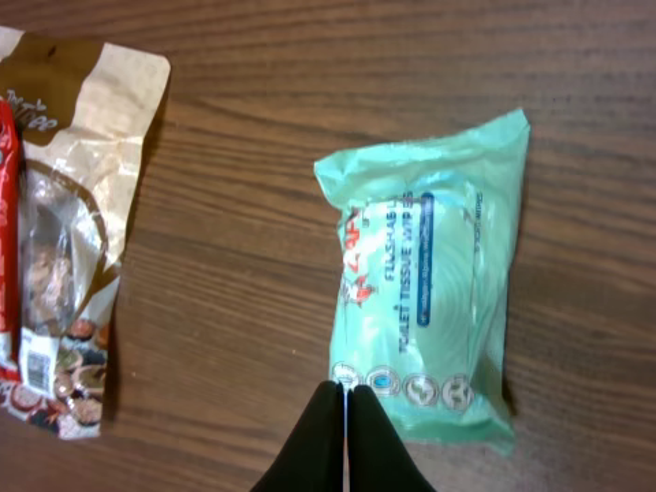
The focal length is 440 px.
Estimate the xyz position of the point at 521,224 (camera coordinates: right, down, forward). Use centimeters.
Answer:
(7.6, -0.8, 16.9)

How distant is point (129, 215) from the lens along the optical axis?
252mm

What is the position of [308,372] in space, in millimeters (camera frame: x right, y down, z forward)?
(-9, 61, 217)

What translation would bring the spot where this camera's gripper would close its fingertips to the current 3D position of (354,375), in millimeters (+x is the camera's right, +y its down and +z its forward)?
(6, 14, 72)

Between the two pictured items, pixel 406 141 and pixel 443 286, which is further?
pixel 406 141

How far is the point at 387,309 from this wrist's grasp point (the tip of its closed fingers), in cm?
7.1

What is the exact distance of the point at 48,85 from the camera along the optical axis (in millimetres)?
245

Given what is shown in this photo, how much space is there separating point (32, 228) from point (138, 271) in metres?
0.058

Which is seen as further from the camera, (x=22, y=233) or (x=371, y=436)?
(x=22, y=233)

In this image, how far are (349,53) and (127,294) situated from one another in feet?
0.591

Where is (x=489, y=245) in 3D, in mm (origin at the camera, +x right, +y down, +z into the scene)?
(60, 0, 161)

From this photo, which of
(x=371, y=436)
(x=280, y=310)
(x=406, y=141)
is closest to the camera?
(x=371, y=436)

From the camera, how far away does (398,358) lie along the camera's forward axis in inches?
6.40

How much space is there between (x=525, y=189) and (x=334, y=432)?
0.133m

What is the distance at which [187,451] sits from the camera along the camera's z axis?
0.255m

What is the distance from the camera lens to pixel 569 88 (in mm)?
157

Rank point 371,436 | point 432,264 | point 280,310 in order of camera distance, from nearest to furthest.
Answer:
point 371,436 → point 432,264 → point 280,310

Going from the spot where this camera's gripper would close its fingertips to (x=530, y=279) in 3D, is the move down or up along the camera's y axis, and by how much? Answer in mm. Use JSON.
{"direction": "up", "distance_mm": 21}

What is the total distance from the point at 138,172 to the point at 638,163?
0.231 m

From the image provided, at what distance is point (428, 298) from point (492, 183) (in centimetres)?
4.9

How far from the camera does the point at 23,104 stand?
24.6 centimetres

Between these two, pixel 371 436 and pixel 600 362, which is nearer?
pixel 371 436

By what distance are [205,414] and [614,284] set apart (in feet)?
0.687

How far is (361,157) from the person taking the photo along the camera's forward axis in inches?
7.19

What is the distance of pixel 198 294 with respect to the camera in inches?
9.40

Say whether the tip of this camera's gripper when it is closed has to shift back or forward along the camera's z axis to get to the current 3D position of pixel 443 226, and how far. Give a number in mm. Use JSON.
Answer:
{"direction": "forward", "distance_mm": 63}

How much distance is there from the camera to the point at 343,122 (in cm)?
19.5
